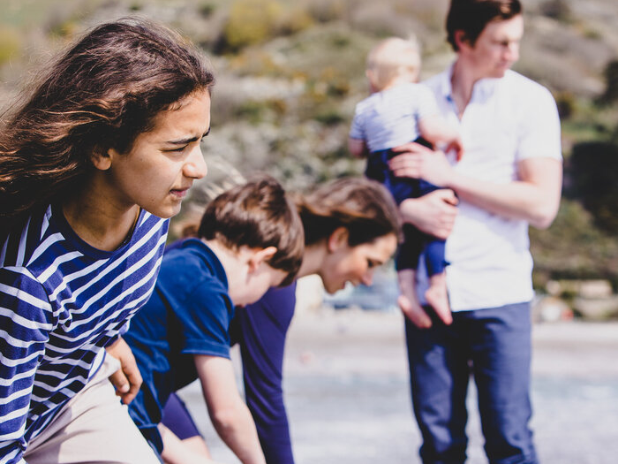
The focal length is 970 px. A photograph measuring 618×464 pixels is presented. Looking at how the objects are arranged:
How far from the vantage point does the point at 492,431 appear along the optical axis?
3.89m

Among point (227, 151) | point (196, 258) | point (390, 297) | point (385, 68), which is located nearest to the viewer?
point (196, 258)

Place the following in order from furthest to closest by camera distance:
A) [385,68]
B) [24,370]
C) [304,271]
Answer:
[385,68]
[304,271]
[24,370]

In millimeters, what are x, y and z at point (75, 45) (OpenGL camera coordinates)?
(-550, 438, -2318)

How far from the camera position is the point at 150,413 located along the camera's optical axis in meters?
2.92

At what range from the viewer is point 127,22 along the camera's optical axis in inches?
92.7

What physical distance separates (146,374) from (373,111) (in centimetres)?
184

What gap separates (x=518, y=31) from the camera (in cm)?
402

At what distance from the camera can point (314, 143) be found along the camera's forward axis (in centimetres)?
3671

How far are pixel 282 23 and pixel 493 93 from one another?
5409 cm

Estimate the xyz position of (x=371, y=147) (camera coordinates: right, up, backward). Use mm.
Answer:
(279, 378, -4364)

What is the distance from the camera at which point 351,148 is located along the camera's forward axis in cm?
464

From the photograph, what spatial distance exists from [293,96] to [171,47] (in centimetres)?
4069

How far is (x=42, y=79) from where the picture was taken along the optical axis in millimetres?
2291

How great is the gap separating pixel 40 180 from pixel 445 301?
212 centimetres

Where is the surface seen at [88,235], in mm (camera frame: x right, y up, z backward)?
(-517, -9, -2293)

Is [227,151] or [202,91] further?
[227,151]

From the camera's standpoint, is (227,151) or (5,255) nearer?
(5,255)

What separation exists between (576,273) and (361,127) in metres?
28.4

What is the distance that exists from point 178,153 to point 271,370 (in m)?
1.29

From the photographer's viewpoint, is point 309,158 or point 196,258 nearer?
point 196,258

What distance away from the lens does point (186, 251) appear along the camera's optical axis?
3.17m

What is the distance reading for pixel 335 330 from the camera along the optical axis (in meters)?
21.5
